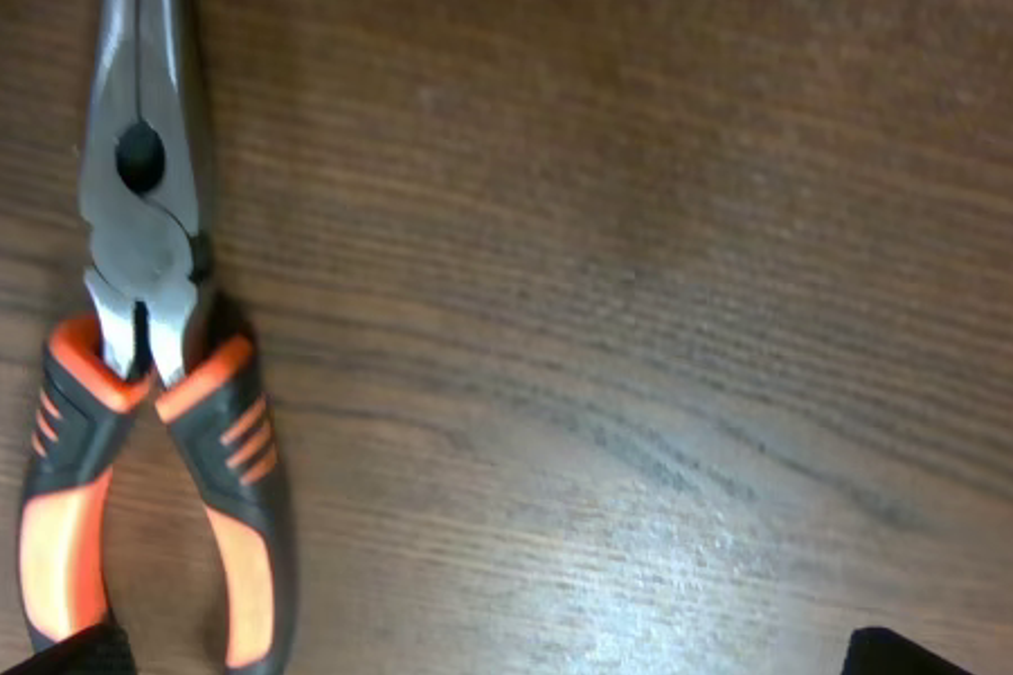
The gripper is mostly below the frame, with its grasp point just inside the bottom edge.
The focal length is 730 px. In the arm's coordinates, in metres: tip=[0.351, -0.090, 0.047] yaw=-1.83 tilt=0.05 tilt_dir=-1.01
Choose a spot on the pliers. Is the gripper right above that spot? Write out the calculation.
Pliers: at (158, 329)
Where the gripper would land: (474, 462)
Gap right in the picture ≈ -0.053 m
Gap up in the picture ≈ 0.032 m
Picture right, in the arm's axes = (cos(yaw), sin(yaw)) = (cos(-1.83), sin(-1.83)) = (-0.256, -0.967)
Picture up, in the arm's axes = (-sin(yaw), cos(yaw)) = (0.967, -0.256)
Move = gap right × picture right + gap up × picture up = -0.053 × (-0.256, -0.967) + 0.032 × (0.967, -0.256) = (0.045, 0.043) m
Target = tip + move = (0.351, -0.090) + (0.045, 0.043) = (0.396, -0.047) m
Length of the move = √(0.045² + 0.043²) = 0.062 m
Lined up (within 0.02 m)? 0.062 ≥ 0.02, so no
